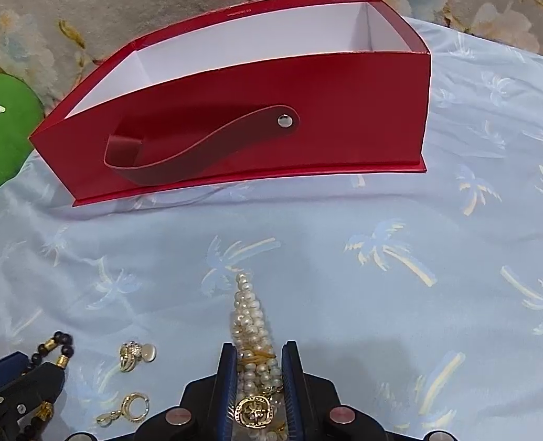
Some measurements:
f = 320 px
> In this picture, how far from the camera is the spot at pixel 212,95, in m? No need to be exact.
0.20
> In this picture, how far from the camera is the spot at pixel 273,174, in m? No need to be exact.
0.24
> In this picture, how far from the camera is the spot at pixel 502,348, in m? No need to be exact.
0.12
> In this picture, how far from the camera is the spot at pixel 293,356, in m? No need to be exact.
0.10
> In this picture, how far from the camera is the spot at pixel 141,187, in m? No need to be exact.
0.27
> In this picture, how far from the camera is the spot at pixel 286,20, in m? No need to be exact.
0.36
